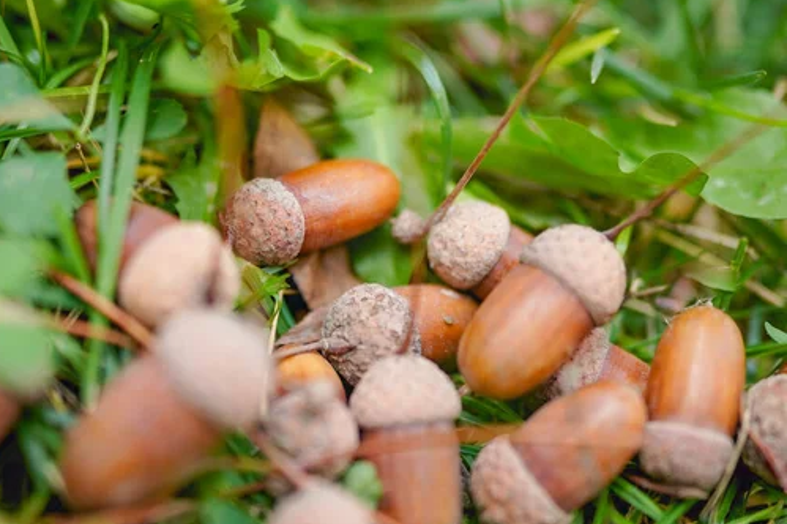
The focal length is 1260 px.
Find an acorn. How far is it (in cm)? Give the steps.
Pixel: (167, 411)
Edge pixels: (68, 502), (261, 329)
Size in pixels = √((261 - 68)² + (502 - 329)²) = 259 px
True size ≈ 3.2 cm
Depth = focal length · true size / size in pixels = 1260 · 3.2 / 259 = 15.6 cm
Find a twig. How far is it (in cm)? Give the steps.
Pixel: (103, 306)
Edge pixels: (51, 270), (149, 340)
Size in pixels = √((149 - 51)² + (340 - 270)²) = 120 px
True size ≈ 1.6 cm
Depth = focal length · true size / size in pixels = 1260 · 1.6 / 120 = 16.8 cm
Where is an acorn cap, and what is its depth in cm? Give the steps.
Pixel: (216, 365)
Edge pixels: (172, 316), (261, 414)
Size in pixels = √((261 - 172)² + (414 - 316)²) = 132 px
True size ≈ 1.6 cm
Depth = focal length · true size / size in pixels = 1260 · 1.6 / 132 = 15.3 cm
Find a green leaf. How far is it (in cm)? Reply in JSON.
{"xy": [27, 193], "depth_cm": 17.4}
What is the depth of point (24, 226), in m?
0.172
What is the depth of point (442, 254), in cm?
20.4
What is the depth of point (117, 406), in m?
0.156
